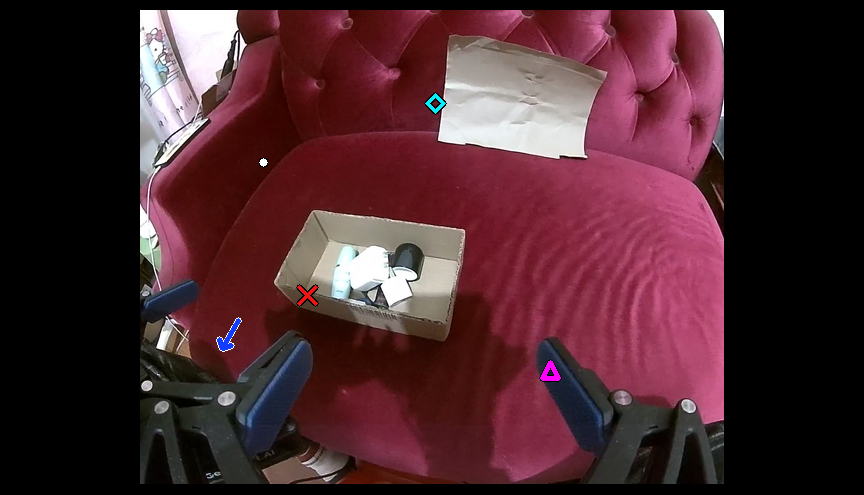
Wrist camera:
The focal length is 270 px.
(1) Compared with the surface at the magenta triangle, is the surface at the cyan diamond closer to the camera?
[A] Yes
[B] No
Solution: B
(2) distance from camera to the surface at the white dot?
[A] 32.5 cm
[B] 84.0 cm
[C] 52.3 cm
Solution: C
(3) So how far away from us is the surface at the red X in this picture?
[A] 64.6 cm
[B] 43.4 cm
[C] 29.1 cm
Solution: C
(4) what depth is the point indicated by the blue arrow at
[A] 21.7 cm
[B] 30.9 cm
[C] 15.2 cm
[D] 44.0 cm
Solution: B
